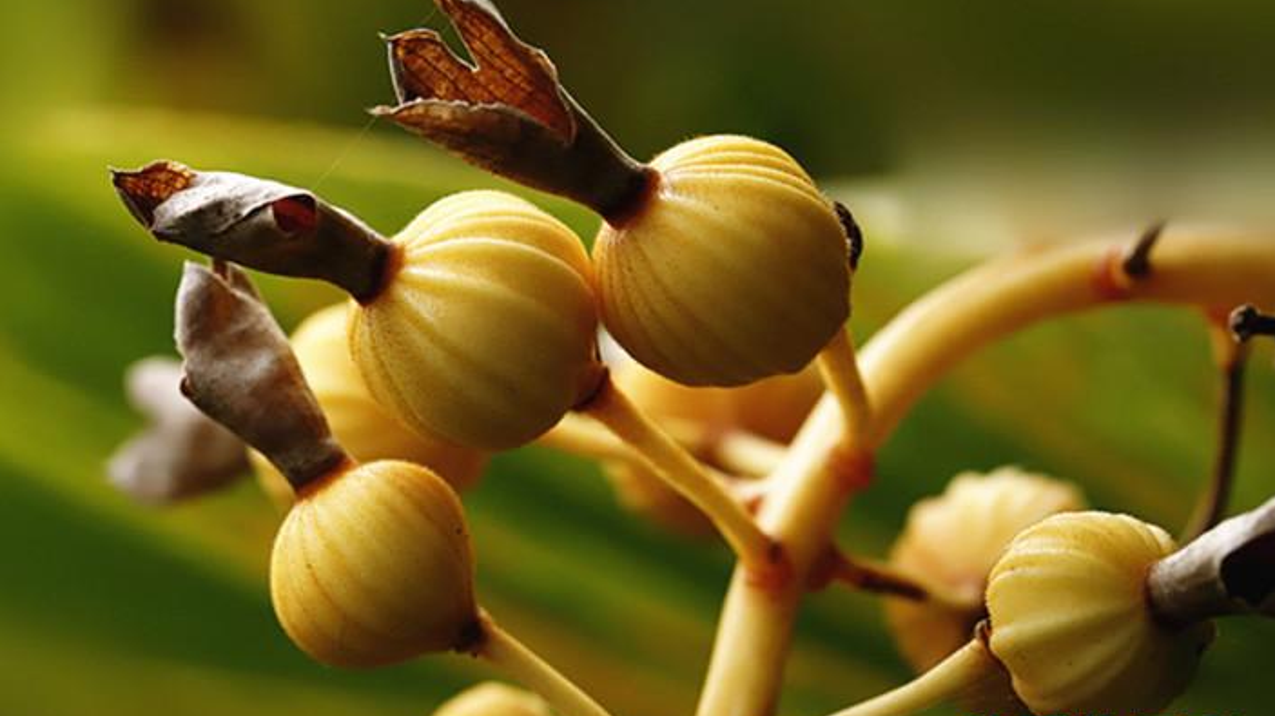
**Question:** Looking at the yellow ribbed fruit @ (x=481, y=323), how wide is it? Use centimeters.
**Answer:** 1.6 centimeters

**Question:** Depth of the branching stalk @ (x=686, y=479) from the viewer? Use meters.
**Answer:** 0.216 meters

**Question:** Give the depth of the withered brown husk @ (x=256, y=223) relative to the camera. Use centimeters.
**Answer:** 19.1 centimeters

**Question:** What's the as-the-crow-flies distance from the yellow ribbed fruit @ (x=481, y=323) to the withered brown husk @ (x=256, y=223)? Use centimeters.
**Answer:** 1.8 centimeters

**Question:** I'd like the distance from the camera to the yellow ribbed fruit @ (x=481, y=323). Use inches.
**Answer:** 7.9 inches

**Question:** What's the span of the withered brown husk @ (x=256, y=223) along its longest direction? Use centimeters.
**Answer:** 1.7 centimeters

